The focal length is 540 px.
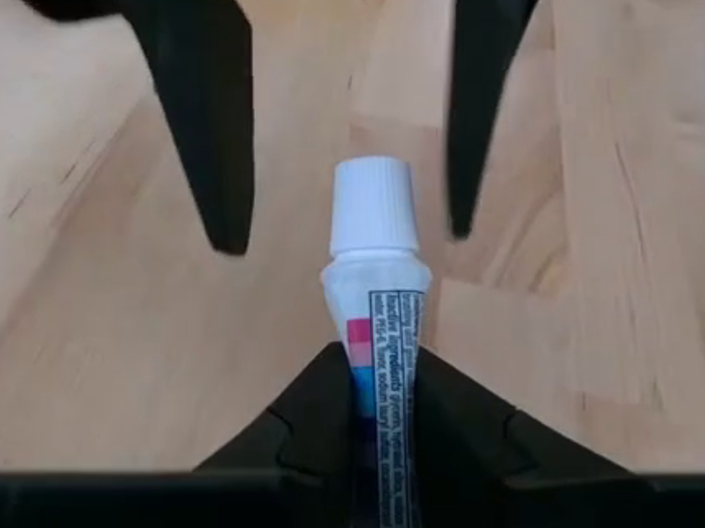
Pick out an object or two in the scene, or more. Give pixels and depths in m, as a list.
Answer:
- small white toothpaste tube [372, 307]: 0.093 m
- white cap [372, 208]: 0.102 m

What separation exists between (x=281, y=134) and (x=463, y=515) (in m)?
0.188

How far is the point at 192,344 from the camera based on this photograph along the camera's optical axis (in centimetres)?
17.0

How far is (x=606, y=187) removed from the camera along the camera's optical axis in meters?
0.229

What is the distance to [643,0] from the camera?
0.320m

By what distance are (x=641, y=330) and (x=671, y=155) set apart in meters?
0.098

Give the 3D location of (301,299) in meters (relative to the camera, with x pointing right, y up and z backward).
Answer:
(-0.018, -0.012, -0.184)

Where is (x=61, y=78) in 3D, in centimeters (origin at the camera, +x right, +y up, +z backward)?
(-13.1, 8.4, -23.6)

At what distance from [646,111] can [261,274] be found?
202 millimetres

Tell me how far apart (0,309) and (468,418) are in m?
0.164

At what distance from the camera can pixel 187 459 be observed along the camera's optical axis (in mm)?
149

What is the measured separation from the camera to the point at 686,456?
0.166 m

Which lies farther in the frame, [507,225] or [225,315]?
[507,225]

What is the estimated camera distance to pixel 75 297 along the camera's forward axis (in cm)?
17.5

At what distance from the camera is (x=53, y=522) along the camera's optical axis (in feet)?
0.110

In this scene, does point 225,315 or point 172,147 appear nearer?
point 225,315

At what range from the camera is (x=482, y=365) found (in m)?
0.177
